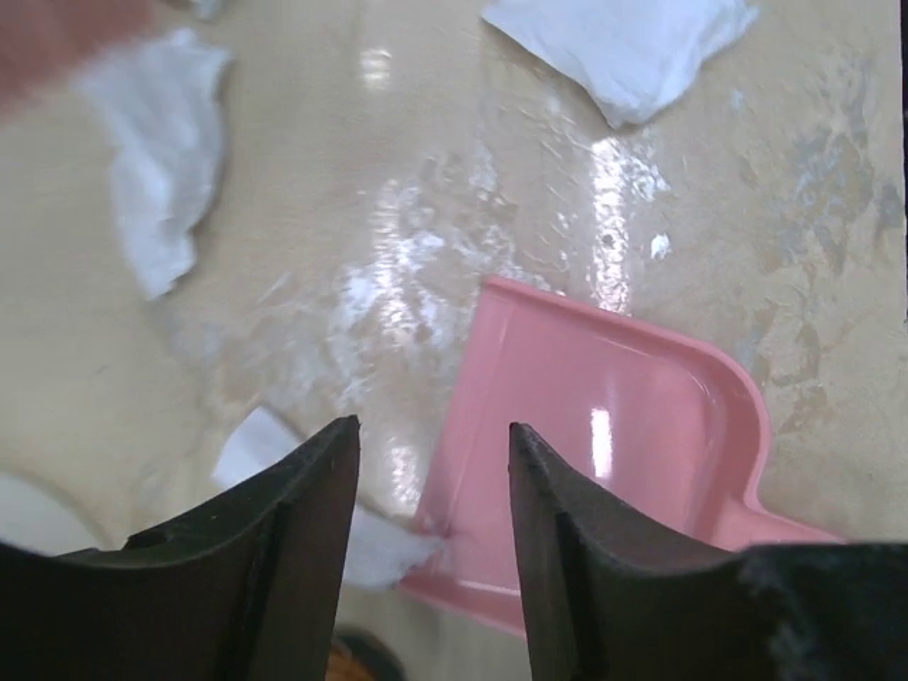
> From the gripper's fingertips, is the small scrap @ 378,546 farther than 2 inches away in a straight line? Return a boolean.
True
> Which side of the image would the dustpan @ 624,427 move toward on its way to the small scrap @ 378,546, the left or the right?
Left.
> To land on the small scrap @ 378,546, should the dustpan @ 624,427 move up or down on screen?
Down.
